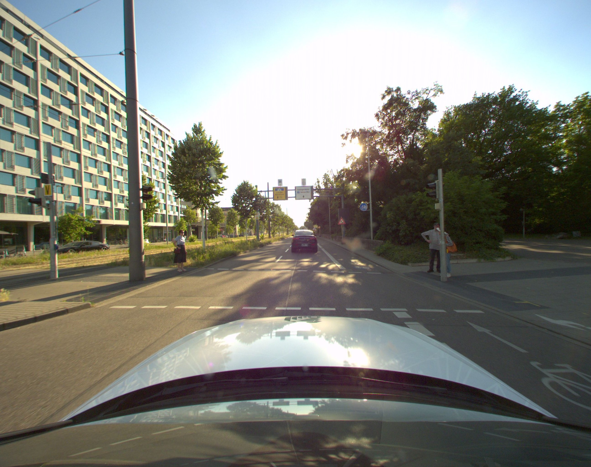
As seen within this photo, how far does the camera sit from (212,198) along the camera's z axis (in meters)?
13.9

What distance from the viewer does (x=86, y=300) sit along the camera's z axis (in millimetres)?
5041

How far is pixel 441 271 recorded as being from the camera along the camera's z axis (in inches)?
270

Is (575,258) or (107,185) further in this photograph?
(107,185)

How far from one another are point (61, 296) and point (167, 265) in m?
5.31

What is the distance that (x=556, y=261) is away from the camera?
28.7 feet

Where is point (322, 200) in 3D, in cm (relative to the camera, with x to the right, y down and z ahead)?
(471, -636, 4488)

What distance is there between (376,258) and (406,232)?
6.73ft

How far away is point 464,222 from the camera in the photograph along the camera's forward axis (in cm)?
1052

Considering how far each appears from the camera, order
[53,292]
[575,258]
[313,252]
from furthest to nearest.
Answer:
[313,252]
[575,258]
[53,292]

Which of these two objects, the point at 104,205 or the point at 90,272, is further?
the point at 104,205

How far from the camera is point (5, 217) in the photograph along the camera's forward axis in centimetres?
2793

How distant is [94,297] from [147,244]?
71.6 ft

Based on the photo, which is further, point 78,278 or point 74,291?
point 78,278

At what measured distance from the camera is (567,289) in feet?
17.5

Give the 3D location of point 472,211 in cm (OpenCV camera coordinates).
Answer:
(831, -96, 1065)

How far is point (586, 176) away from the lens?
58.6 feet

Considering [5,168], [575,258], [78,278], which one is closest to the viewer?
[78,278]

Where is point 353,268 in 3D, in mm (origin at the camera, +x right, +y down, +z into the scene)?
(2324, 1549, 9521)

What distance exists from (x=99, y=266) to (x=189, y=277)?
6063 millimetres

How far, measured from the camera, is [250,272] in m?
8.72

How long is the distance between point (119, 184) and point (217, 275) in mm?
51871

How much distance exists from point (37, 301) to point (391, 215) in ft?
44.5
